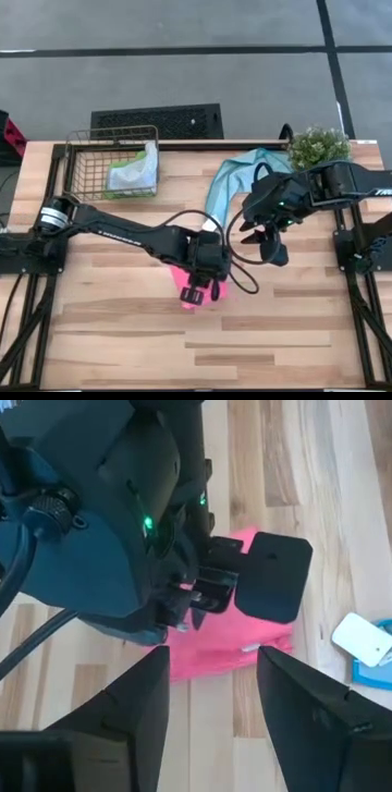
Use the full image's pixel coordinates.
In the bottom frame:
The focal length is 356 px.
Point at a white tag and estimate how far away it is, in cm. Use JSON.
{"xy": [366, 640], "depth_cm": 34.4}
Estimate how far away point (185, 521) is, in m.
0.198
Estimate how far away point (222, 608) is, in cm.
24.2
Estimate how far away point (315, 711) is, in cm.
6.9
